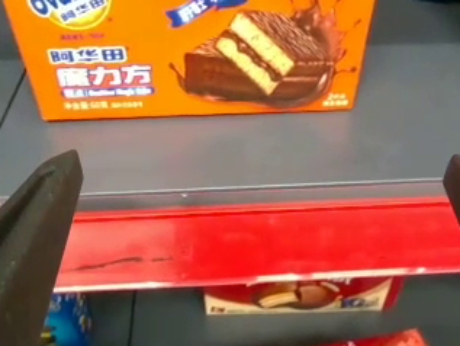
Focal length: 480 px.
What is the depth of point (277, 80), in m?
0.250
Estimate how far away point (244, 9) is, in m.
0.223
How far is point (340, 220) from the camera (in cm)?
22.3
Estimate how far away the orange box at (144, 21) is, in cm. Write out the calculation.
Physical size ≈ 17.0 cm
Edge pixels: (10, 21), (369, 21)
Size in the image = 369 - 10 = 359 px
Depth = focal length × physical size / size in the image = 480 × 17.0 / 359 = 22.7 cm
